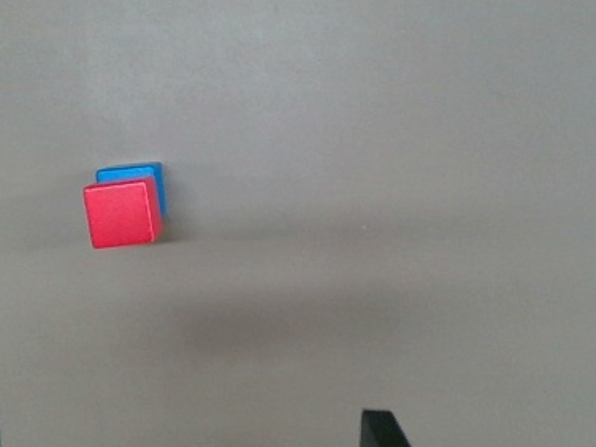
The surface at (80,168) lies at a distance from the surface at (248,297) of about 0.20 metres.
The surface at (444,86) and the surface at (311,175) sit about 0.14 metres from each other.
The camera sees the surface at (30,428) at a depth of 0.58 metres.
